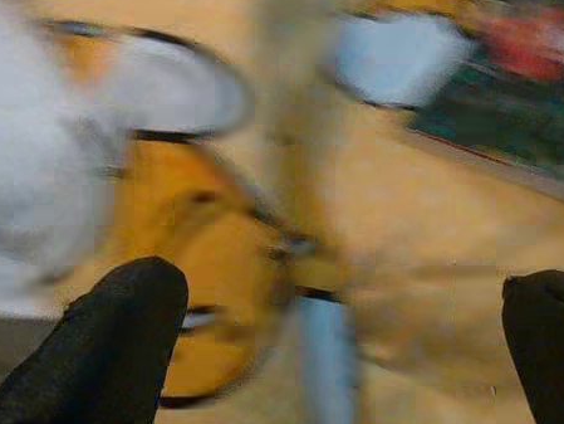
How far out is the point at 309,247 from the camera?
0.946 feet

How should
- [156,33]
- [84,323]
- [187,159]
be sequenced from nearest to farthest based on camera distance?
[84,323] < [187,159] < [156,33]

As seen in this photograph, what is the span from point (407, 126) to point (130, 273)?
280 mm

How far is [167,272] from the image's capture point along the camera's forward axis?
97 millimetres

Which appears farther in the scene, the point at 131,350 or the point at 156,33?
the point at 156,33

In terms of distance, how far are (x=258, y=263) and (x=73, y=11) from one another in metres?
0.317

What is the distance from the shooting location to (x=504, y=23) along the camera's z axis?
1.285ft

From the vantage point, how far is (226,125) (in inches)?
10.42

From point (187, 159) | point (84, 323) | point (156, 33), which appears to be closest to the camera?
point (84, 323)

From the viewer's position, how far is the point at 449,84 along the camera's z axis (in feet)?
1.161

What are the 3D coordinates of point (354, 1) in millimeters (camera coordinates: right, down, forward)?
(62, -175, 442)

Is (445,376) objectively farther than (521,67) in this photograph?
No

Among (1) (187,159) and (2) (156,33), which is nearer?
(1) (187,159)

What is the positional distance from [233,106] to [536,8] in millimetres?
274

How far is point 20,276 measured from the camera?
1.358 feet

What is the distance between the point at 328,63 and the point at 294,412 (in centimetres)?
25.4

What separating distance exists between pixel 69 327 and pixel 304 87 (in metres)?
0.268

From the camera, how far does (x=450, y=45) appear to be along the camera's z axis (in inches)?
15.12

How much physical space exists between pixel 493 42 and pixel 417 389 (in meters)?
0.252

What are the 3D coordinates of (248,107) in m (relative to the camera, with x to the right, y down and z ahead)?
(-0.017, -0.052, 0.265)

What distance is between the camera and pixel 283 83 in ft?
0.973

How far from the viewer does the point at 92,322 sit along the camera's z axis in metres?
0.071

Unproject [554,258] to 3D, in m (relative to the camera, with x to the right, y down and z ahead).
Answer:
(0.150, 0.026, 0.277)
